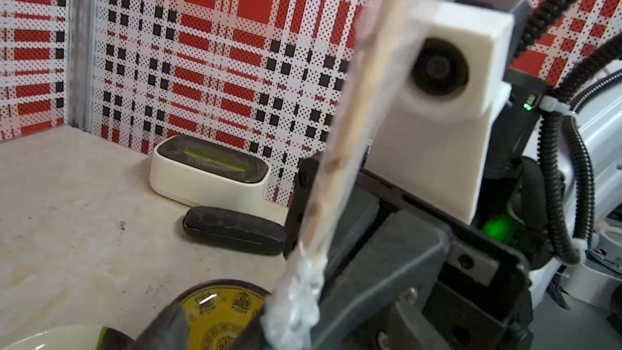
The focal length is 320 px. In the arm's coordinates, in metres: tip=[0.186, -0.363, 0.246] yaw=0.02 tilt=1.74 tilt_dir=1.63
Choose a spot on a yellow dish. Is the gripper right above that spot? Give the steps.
Yellow dish: at (214, 331)
Going straight down, the gripper lands: below the image
Gap right in the image ≈ -0.030 m
Gap up in the image ≈ 0.198 m
Image right, in the arm's axes = (cos(yaw), sin(yaw)) = (cos(0.02), sin(0.02)) = (1.000, 0.020)
Image up, in the arm's axes = (-sin(yaw), cos(yaw)) = (-0.020, 1.000)
Move = gap right × image right + gap up × image up = -0.030 × (1.000, 0.020) + 0.198 × (-0.020, 1.000) = (-0.034, 0.197) m
Target = tip + move = (0.186, -0.363) + (-0.034, 0.197) = (0.152, -0.166) m
Length of the move = √((-0.034)² + 0.197²) = 0.200 m
Lined up (within 0.02 m)? 0.200 ≥ 0.02, so no
